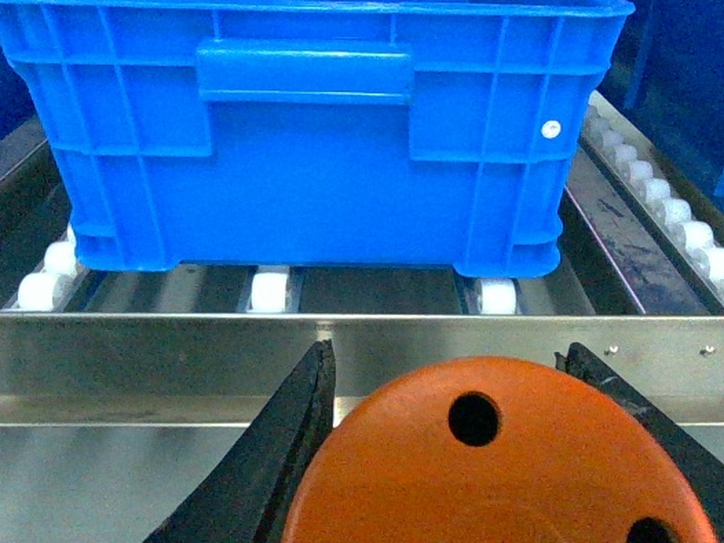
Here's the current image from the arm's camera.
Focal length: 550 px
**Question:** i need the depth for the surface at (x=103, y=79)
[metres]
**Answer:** 0.269 m

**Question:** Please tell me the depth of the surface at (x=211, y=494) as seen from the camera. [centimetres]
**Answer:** 6.7 cm

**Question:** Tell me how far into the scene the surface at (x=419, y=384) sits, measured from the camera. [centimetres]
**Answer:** 6.7 cm

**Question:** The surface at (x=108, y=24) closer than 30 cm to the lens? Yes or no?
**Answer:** yes

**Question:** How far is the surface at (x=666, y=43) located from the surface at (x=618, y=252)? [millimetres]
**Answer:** 295 mm

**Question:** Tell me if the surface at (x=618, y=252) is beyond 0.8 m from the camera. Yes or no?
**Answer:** no

